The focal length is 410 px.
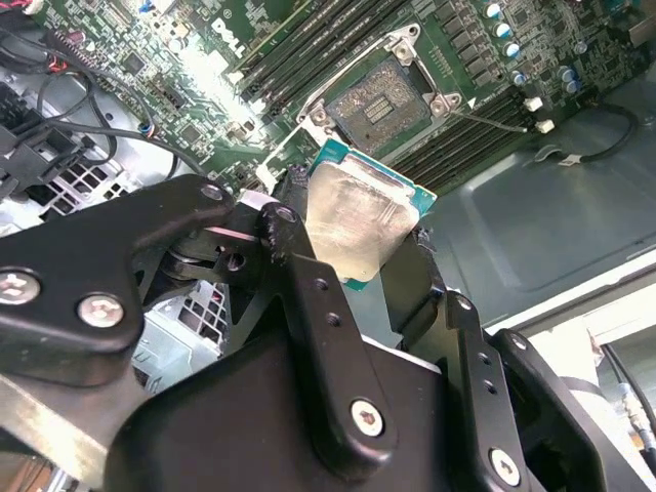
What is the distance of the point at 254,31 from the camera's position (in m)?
0.265

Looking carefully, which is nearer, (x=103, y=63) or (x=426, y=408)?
(x=426, y=408)

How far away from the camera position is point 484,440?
70mm

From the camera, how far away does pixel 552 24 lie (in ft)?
0.846

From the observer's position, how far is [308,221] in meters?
0.147

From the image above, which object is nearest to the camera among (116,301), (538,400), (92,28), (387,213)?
(116,301)

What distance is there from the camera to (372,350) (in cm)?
8.6

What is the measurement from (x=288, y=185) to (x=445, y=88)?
0.646ft

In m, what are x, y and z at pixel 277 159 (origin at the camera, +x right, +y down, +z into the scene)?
(-0.038, -0.066, 0.316)

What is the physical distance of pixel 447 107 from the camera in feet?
0.938

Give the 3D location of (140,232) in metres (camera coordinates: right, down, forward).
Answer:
(-0.036, -0.002, 0.079)

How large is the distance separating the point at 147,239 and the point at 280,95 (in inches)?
9.08

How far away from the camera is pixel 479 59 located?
268mm

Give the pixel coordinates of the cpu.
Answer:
(359, 219)

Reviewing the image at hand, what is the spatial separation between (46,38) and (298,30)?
6.61 inches

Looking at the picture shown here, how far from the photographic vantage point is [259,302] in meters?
0.097

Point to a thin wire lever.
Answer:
(492, 122)

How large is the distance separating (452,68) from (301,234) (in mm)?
223

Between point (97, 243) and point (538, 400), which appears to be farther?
point (538, 400)
